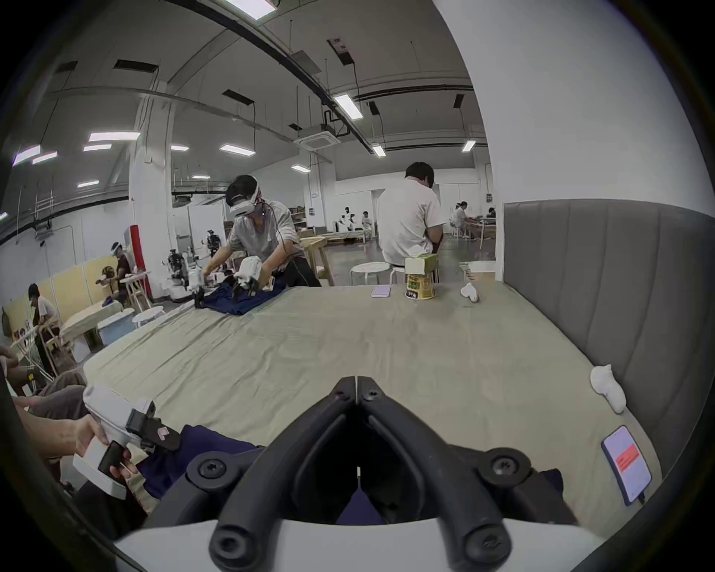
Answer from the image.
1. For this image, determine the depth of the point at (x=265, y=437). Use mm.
Close to 286 mm.
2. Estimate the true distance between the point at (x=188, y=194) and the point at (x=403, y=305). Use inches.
Estimated: 437.6 in.
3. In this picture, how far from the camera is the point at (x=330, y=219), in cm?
I'd say 881.5 cm.
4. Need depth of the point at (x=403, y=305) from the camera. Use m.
The camera is 0.781 m from the point at (x=403, y=305).
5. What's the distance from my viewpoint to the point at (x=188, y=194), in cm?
Depth: 716.1 cm.
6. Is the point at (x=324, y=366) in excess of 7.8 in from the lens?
Yes
